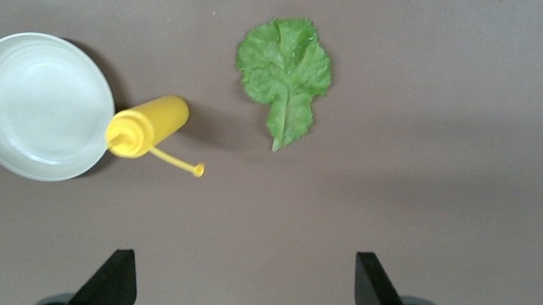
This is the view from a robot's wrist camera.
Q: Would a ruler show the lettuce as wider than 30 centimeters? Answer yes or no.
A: no
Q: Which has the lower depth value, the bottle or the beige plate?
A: the bottle
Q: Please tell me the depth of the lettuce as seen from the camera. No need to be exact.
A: 48 centimeters
